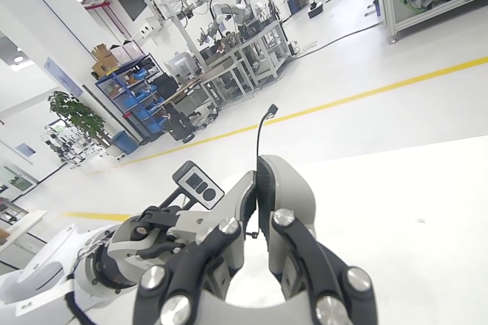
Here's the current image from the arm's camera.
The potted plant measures fifty-six centimetres across.
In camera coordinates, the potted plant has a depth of four hundred fifty-two centimetres.
